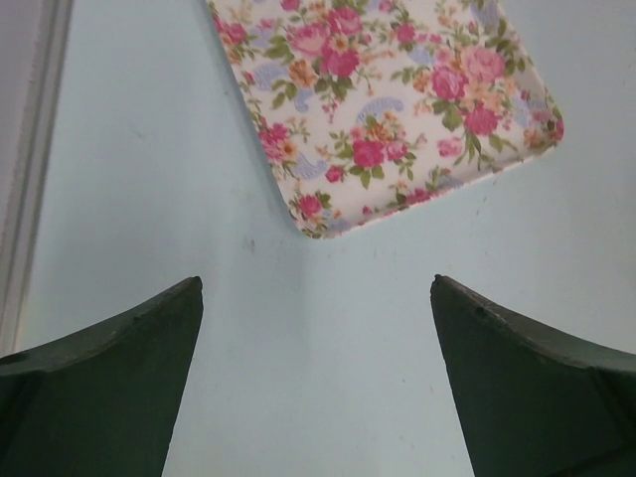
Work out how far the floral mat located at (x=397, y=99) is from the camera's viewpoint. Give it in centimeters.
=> ~30.5 cm
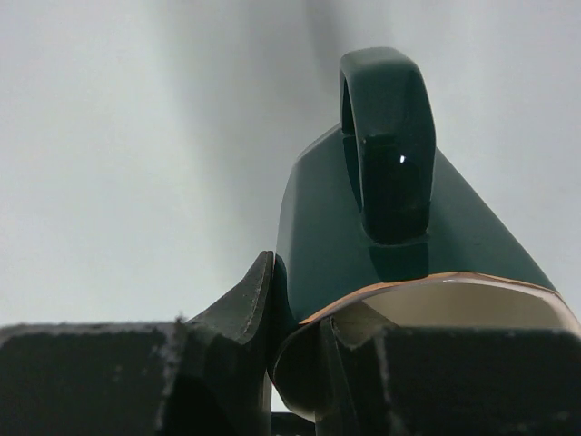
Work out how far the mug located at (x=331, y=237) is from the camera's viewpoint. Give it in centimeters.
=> ~10.0 cm
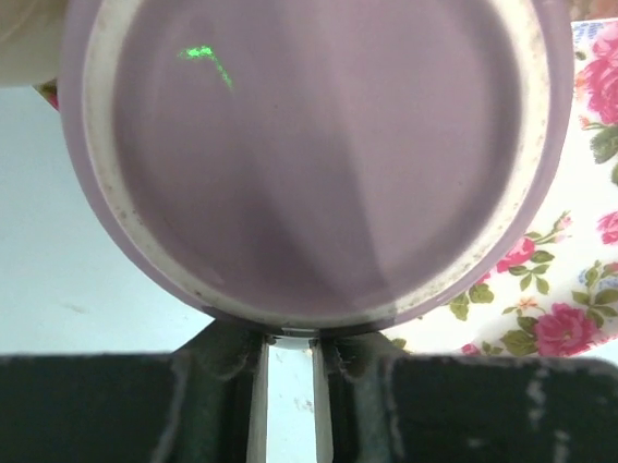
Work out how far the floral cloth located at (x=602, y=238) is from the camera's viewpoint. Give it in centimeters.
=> ~16.6 cm
